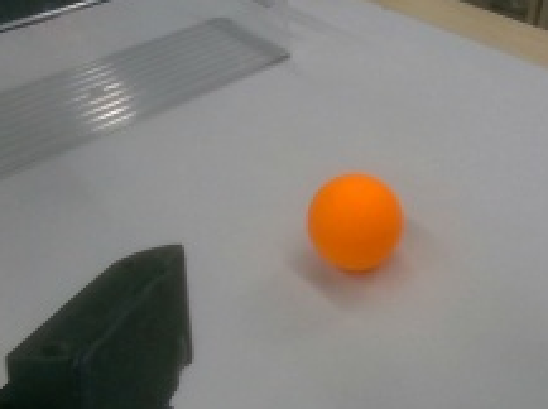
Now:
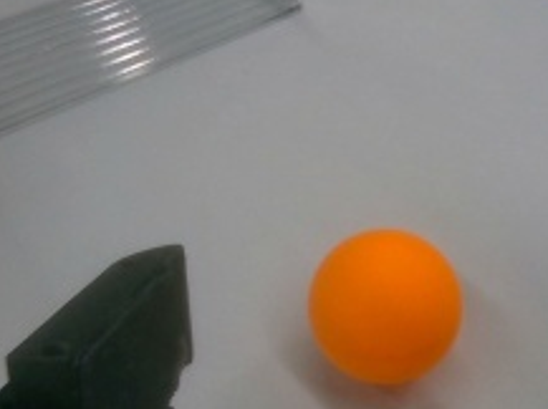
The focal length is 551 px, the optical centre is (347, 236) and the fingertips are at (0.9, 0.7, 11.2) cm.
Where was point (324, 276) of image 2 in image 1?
[316, 202]
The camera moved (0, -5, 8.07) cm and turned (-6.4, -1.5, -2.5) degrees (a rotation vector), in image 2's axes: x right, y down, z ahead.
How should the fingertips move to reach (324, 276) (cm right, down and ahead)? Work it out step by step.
In image 1: (316, 202)
Lens distortion: small
Without the rotation = (316, 202) rotated by (6.4, 1.5, 2.5) degrees = (333, 139)
Parallax in y = 139 - 276 = -137 px
Pixels from centre = 139 - 236 = -97 px
Depth = (focal length · move down - pixels from centre · move ahead) / parallax = (551 · (-5) - (-97) · 8.07) / (-137) = (-2755 - (-782.79)) / (-137) = -1972.21 / (-137) = 14.4 cm
Right of the camera = (x - centre x) · depth / focal length = (324 - 347) · 14.4 / 551 = -0.6 cm
Down from the camera = (y - centre y) · depth / focal length = (276 - 236) · 14.4 / 551 = 1.0 cm
Offset = (right, down, depth) - fingertips = (-0.6, 1.0, 14.4) - (0.9, 0.7, 11.2) = (-1.5, 0.3, 3.2) cm
Would the fingertips close on that exact spot? no
